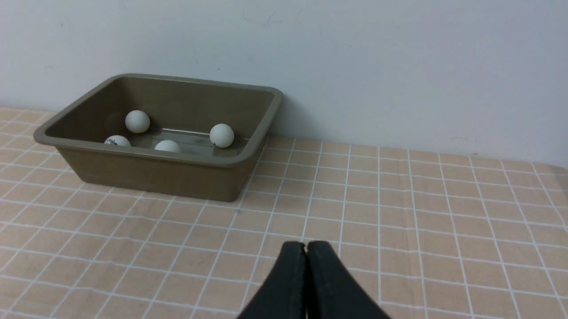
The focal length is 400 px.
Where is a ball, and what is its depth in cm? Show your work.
Pixel: (222, 134)
Edges: (209, 135), (234, 135)
Apparent span = 234 - 209 = 25 px
Actual span ~ 4.0 cm
Distance = focal length * actual span / apparent span = 400 * 4.0 / 25 = 64.0 cm
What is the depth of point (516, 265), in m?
0.48
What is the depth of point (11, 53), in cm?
72.8
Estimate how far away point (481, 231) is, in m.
0.52
